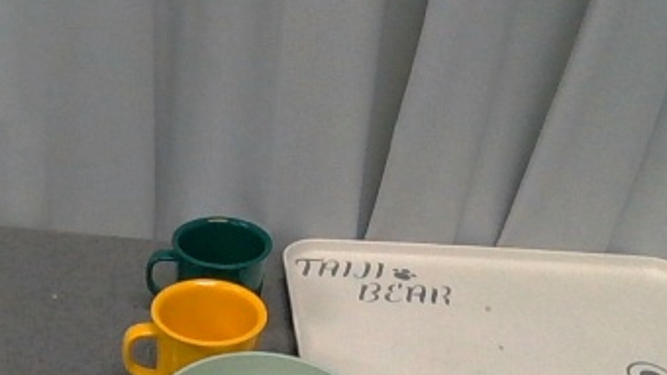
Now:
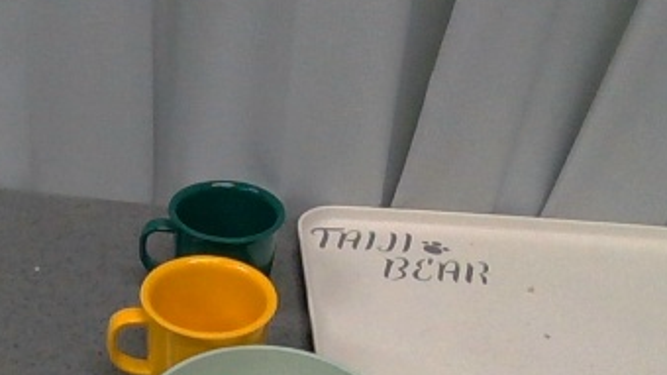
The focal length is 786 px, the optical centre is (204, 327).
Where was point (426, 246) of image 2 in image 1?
[396, 273]
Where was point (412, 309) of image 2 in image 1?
[384, 326]
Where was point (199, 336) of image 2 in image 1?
[201, 344]
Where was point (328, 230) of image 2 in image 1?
[310, 261]
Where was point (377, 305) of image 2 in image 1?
[353, 323]
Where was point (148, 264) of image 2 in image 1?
[153, 289]
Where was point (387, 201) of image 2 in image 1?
[361, 234]
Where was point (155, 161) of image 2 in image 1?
[156, 202]
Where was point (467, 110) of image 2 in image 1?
[428, 155]
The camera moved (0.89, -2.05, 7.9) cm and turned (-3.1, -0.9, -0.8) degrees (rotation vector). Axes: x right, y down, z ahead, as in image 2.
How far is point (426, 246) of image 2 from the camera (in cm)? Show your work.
Match in image 1: (396, 273)
Lens distortion: small
Without the rotation = (396, 273) rotated by (3.1, 0.9, 0.8) degrees = (411, 233)
Disparity in x = 411 - 426 = -15 px
Pixels from centre = 411 - 204 = 207 px
Depth = (focal length · move right - pixels from centre · move ahead) / disparity = (786 · 0.89 - 207 · 7.9) / (-15) = (699.54 - 1635.3) / (-15) = -935.76 / (-15) = 62.4 cm
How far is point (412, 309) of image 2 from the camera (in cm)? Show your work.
Match in image 1: (384, 326)
Lens distortion: small
Without the rotation = (384, 326) rotated by (3.1, 0.9, 0.8) degrees = (398, 286)
Disparity in y = 286 - 309 = -23 px
Pixels from centre = 286 - 327 = -41 px
Depth = (focal length · move down - pixels from centre · move ahead) / disparity = (786 · (-2.05) - (-41) · 7.9) / (-23) = (-1611.3 - (-323.9)) / (-23) = -1287.4 / (-23) = 56.0 cm
